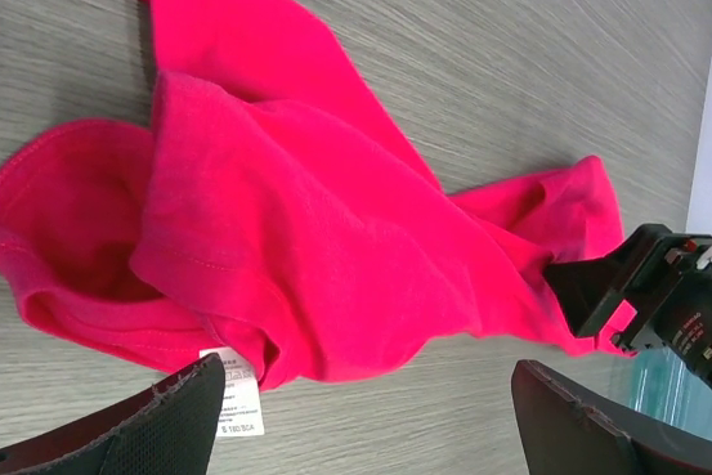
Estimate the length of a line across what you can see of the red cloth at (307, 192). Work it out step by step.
Real size ≈ 18.3 cm
Opposite edges: (275, 386), (334, 38)
Apparent size = √((334 - 275)² + (386 - 38)²) = 353 px
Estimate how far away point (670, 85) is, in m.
0.624
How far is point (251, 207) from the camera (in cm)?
17.8
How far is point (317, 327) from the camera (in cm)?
23.4
